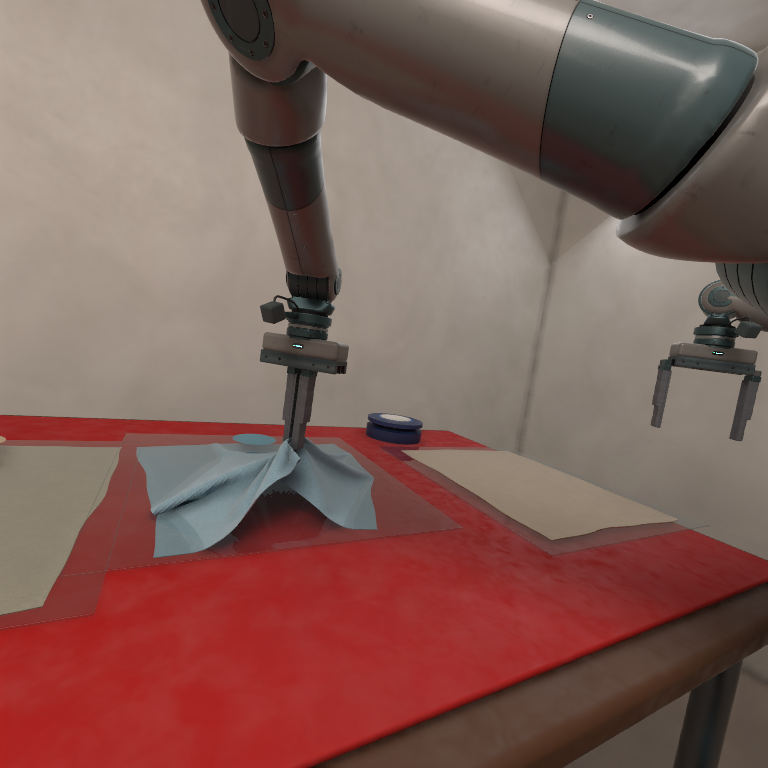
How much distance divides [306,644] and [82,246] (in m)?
1.57

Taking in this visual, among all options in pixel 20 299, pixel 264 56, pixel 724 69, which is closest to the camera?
pixel 724 69

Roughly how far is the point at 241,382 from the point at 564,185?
1.58 m

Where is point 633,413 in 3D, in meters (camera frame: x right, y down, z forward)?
(1.240, 0.147, 1.918)

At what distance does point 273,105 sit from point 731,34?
2.14m

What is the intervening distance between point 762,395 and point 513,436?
3.970ft

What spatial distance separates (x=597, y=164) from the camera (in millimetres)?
237

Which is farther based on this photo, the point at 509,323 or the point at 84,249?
the point at 509,323

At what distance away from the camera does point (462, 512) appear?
0.73 meters

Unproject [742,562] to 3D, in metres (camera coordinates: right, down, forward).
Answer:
(0.643, 0.320, 0.692)

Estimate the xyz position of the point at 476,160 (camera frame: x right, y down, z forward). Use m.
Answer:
(0.492, -1.190, 2.056)

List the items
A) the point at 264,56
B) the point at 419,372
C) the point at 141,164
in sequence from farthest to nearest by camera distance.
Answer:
1. the point at 419,372
2. the point at 141,164
3. the point at 264,56

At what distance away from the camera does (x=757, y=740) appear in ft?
3.87

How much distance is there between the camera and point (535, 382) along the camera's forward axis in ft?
8.04

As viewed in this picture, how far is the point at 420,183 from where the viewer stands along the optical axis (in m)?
1.92

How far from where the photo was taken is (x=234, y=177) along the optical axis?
1.53 metres

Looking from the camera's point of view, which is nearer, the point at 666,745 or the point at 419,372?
the point at 666,745

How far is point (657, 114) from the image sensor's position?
21.1cm

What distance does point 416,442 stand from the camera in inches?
49.06

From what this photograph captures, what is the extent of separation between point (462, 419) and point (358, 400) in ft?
2.26

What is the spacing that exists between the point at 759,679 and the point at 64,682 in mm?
2193

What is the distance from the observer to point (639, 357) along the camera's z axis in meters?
1.92

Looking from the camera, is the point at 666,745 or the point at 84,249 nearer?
the point at 666,745
